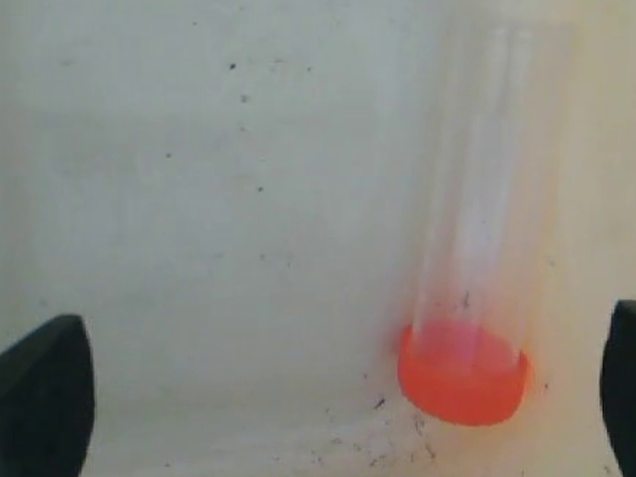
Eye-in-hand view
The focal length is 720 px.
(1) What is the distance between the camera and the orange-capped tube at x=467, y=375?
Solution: approx. 19.4 centimetres
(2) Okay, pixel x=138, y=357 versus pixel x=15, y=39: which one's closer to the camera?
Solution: pixel x=15, y=39
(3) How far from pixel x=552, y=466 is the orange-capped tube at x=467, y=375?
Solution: approx. 3.1 centimetres
